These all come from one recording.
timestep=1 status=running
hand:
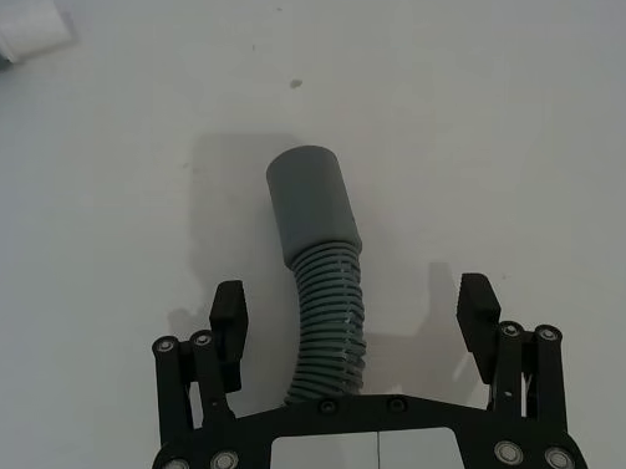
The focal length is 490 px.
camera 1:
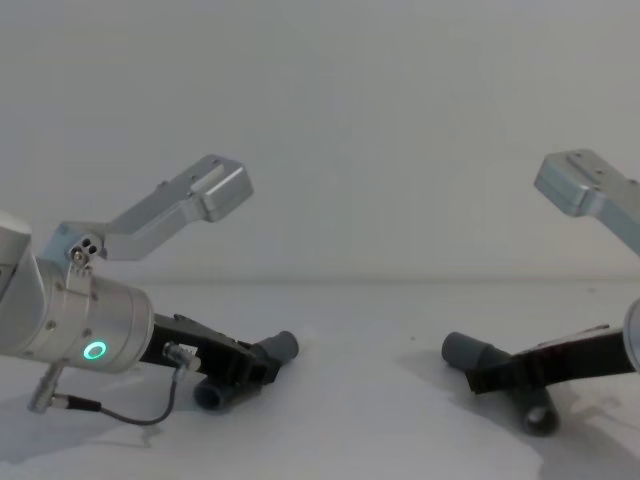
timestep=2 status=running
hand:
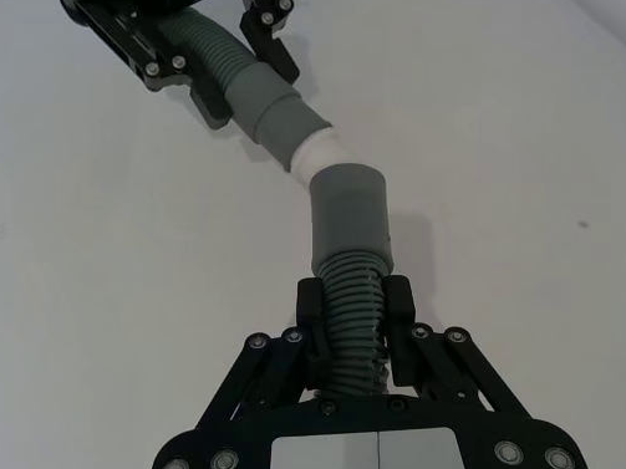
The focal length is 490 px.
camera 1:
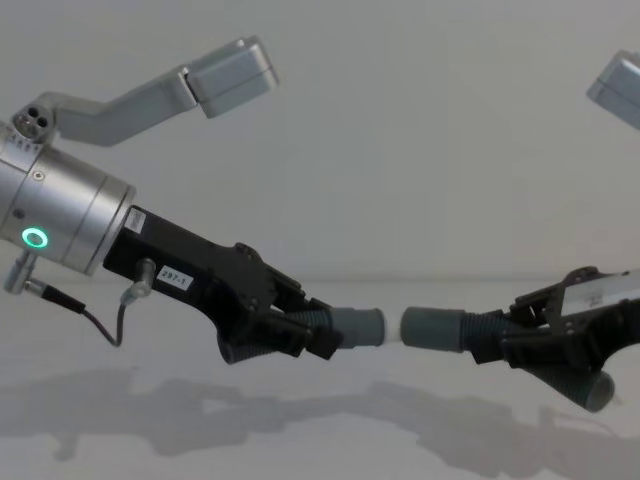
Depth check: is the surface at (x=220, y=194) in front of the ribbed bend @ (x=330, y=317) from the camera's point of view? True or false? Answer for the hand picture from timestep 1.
False
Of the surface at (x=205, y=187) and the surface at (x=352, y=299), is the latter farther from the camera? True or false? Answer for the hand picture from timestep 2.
False
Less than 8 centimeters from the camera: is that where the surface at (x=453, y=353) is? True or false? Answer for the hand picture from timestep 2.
False
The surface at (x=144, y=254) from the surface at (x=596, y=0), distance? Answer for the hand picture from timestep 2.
Approximately 37.9 centimeters
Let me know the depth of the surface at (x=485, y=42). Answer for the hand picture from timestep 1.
Approximately 21.3 centimeters
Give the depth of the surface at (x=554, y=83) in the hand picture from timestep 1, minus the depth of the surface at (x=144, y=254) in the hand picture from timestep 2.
-6.0 centimeters
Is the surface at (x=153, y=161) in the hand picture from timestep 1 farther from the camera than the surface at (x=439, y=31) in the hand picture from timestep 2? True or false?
False
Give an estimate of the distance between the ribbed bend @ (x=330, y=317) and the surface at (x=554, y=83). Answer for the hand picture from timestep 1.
Approximately 14.6 centimeters
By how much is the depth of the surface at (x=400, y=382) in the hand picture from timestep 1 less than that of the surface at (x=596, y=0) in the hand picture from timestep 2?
21.3 centimeters
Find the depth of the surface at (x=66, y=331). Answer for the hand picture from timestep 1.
Approximately 16.0 centimeters
